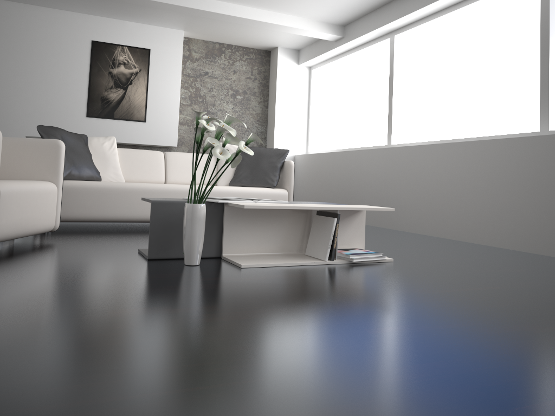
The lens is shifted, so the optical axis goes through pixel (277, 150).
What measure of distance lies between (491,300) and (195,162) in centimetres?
145

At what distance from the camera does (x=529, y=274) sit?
8.51 ft

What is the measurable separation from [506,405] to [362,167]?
183 inches

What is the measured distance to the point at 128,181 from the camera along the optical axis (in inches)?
176

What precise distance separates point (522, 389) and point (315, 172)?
5599 mm

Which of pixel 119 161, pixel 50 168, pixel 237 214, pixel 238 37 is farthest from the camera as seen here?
pixel 238 37

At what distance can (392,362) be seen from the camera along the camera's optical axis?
1197mm

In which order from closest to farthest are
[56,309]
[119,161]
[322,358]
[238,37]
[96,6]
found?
[322,358], [56,309], [119,161], [96,6], [238,37]

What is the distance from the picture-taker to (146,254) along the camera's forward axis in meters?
2.58

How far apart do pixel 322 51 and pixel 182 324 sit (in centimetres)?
568

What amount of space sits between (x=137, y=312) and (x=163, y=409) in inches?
26.9

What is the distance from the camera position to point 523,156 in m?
3.64

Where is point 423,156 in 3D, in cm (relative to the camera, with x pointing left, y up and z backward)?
(-142, -6, -467)

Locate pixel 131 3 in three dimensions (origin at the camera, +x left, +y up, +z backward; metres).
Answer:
(1.63, 1.64, -5.32)

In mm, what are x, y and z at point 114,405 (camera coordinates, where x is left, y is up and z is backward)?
(310, -484, -907)

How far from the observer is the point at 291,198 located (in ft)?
15.1

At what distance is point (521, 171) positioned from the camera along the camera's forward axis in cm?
365

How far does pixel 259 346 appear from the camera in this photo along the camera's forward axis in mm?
1264

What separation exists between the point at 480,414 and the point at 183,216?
1904 millimetres

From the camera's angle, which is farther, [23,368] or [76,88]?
[76,88]

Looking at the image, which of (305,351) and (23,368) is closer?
(23,368)

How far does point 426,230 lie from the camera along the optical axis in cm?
455
